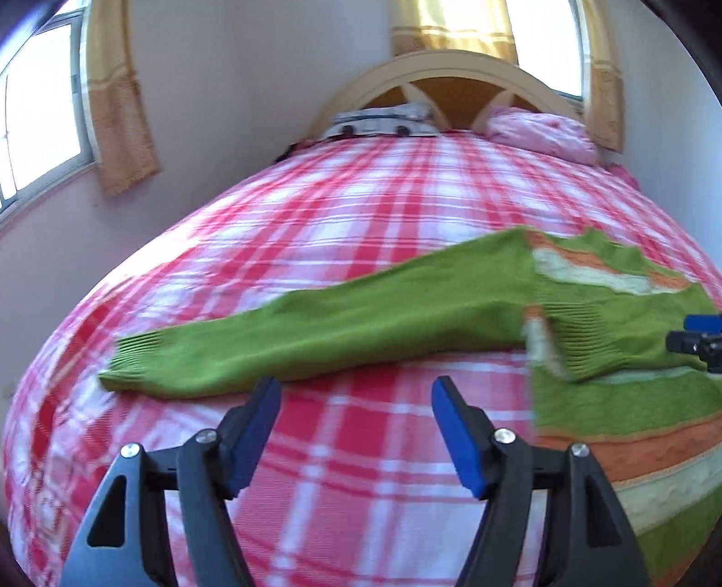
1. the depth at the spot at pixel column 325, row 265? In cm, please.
I'd say 30.0 cm.
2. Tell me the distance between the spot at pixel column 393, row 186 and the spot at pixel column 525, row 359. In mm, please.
Around 412 mm, point to point.
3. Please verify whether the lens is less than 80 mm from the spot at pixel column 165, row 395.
No.
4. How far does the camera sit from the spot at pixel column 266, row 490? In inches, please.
Estimated at 4.7 in.
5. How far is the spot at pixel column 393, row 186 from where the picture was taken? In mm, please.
500 mm from the camera.
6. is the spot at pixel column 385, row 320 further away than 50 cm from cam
No.
